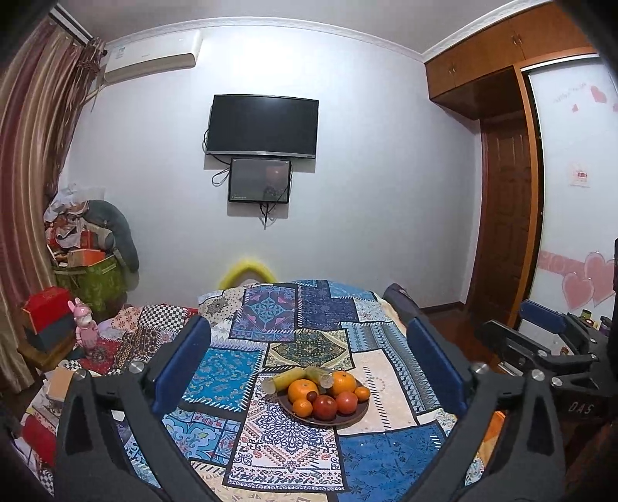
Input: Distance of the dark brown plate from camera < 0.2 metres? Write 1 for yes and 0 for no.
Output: 0
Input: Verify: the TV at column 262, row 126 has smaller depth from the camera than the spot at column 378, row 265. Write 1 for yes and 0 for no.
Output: 1
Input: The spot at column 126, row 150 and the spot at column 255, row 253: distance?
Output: 1.29 metres
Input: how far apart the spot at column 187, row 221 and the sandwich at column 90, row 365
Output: not in view
